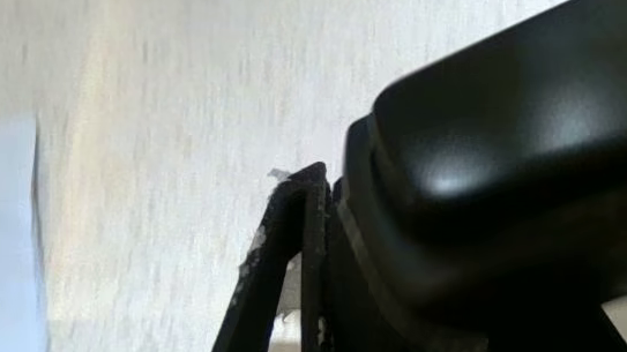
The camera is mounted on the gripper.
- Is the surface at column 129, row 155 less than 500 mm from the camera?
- Yep
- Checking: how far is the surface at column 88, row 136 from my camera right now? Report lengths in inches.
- 13.2 in
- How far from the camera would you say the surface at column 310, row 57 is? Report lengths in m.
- 0.330 m
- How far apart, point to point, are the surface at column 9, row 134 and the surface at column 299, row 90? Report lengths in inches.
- 5.3 in
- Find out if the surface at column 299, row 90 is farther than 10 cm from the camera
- Yep
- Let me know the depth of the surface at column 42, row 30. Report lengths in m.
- 0.371 m
